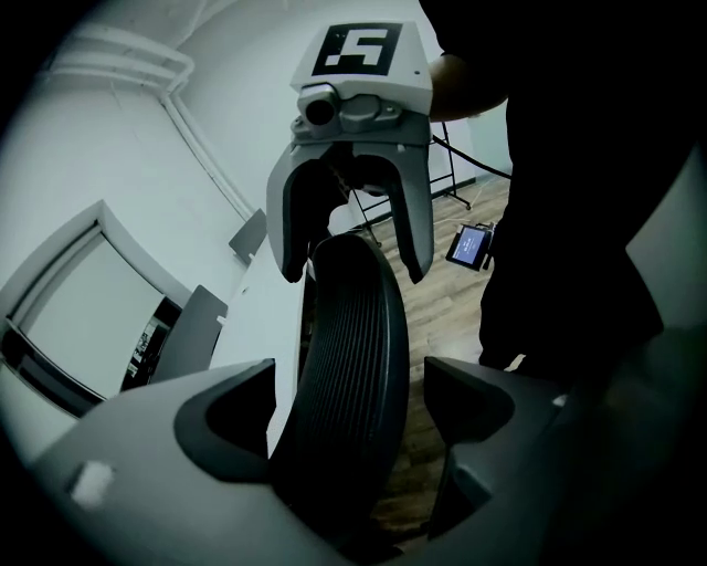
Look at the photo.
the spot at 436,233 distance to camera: 1.7 m
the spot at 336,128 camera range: 0.1 m
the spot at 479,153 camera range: 1.7 m
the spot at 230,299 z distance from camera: 1.0 m
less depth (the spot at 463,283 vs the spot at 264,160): the spot at 463,283
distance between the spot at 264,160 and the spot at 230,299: 1.5 m
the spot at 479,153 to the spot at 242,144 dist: 3.0 m
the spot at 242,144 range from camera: 1.3 m
